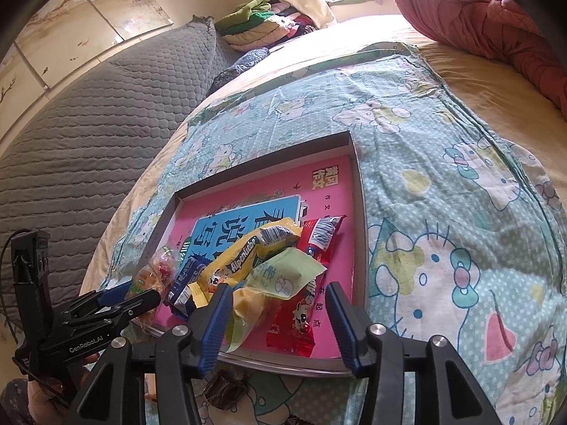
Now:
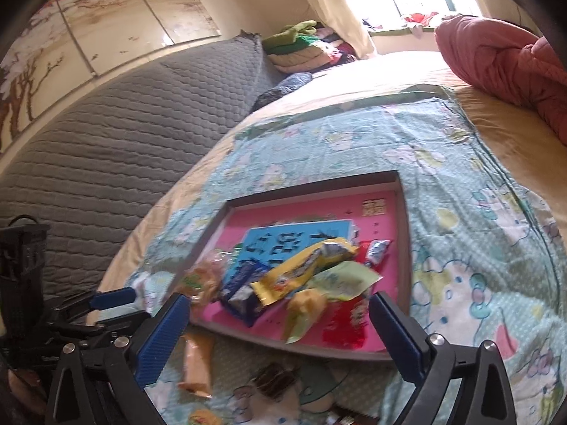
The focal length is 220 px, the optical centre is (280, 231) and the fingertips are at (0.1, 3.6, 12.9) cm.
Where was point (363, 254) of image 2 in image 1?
[307, 238]
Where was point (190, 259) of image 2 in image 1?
[142, 262]
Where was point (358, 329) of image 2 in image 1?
[304, 333]
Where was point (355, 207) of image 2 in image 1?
[304, 180]
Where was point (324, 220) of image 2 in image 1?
[270, 200]
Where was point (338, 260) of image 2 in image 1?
[281, 246]
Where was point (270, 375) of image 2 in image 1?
[217, 386]
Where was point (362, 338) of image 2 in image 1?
[311, 344]
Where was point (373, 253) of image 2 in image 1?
[318, 236]
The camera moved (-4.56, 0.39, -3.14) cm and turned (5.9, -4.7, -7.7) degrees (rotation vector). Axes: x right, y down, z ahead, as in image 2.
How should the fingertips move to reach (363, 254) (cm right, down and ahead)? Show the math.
Same point in image 1: (307, 238)
Lens distortion: too large to triangulate
Depth by eye ≈ 19.1 cm
Right of the camera ≈ 7.6 cm
Down from the camera ≈ 2.2 cm
From the fingertips = (right, down, depth) − fingertips = (7.6, 2.2, 19.1) − (0.1, 3.6, 12.9) = (7.5, -1.4, 6.2) cm
Would closing now pinch that exact spot? no
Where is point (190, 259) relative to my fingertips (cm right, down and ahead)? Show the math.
Same point in image 1: (142, 262)
Lens distortion: too large to triangulate
Depth by eye ≈ 32.5 cm
Right of the camera ≈ -14.3 cm
Down from the camera ≈ 4.5 cm
From the fingertips = (right, down, depth) − fingertips = (-14.3, 4.5, 32.5) − (0.1, 3.6, 12.9) = (-14.4, 0.9, 19.6) cm
Would closing now pinch that exact spot? no
